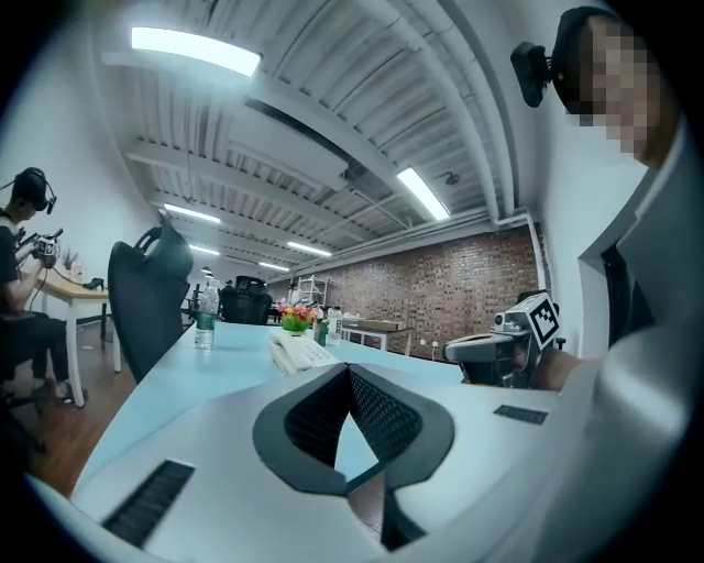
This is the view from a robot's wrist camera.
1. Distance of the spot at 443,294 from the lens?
approximately 9.5 feet
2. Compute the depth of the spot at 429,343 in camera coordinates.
approximately 9.4 feet
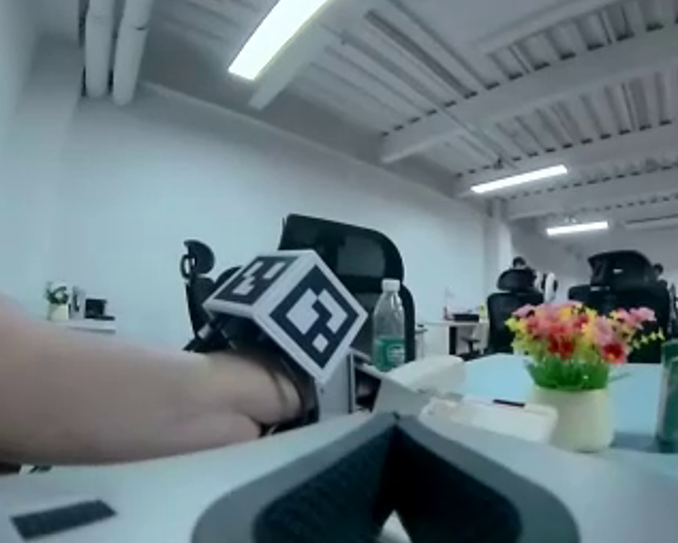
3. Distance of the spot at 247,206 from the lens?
approximately 9.5 feet
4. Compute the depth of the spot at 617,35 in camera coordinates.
approximately 5.0 feet
